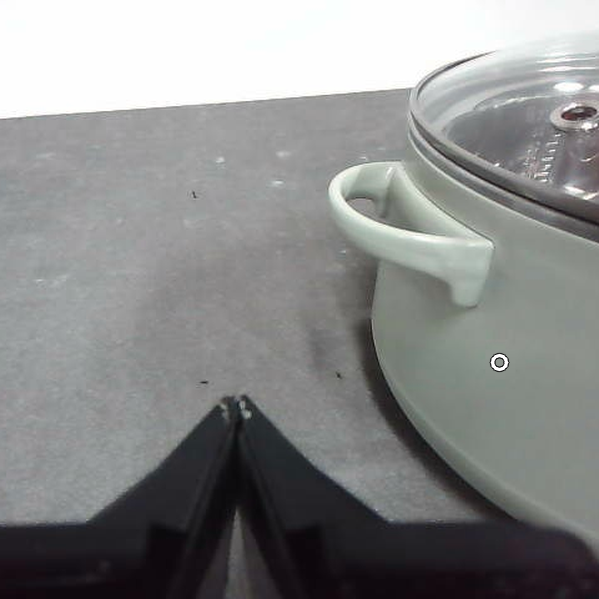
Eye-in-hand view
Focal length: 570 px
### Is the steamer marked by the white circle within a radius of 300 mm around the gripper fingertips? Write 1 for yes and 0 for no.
1

